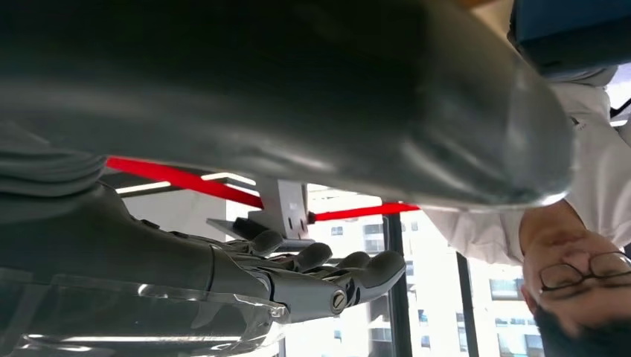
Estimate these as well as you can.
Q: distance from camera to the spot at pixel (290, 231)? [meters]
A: about 1.234 meters
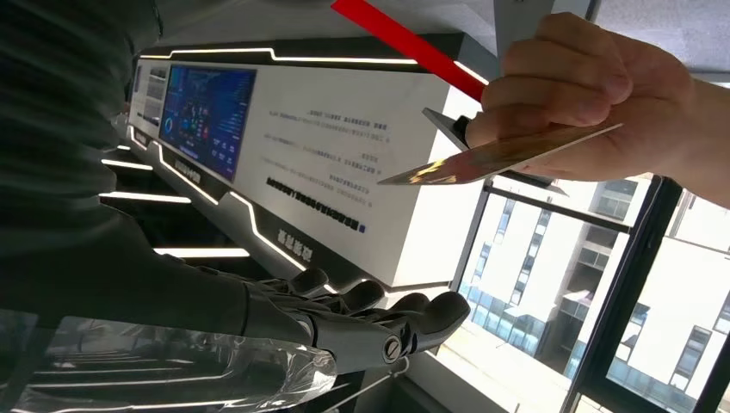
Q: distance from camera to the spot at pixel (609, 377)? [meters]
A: about 2.964 meters
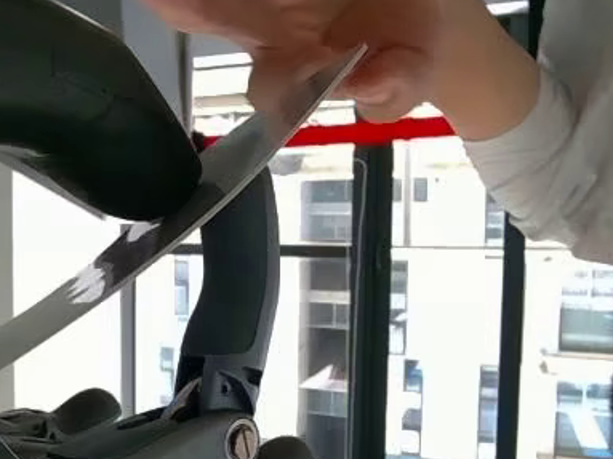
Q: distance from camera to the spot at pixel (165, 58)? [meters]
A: about 1.331 meters
